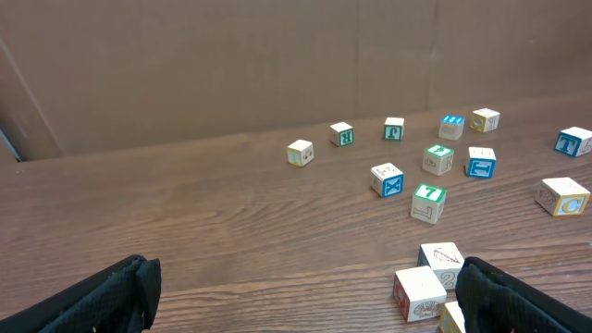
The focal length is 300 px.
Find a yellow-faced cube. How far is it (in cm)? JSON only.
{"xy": [301, 153], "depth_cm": 46.3}
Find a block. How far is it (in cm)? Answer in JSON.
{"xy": [561, 195], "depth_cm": 31.4}
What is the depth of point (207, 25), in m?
0.531
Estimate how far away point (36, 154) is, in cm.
66.1
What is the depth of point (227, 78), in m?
0.580
